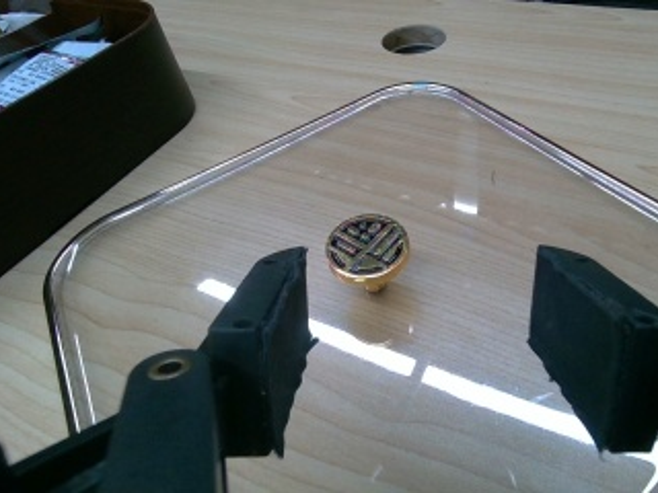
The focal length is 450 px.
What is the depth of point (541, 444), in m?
0.147
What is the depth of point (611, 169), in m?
0.229
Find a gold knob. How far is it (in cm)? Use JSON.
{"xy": [369, 243], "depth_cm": 17.4}
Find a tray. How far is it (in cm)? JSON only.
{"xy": [432, 409], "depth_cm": 15.8}
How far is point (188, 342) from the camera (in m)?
0.187
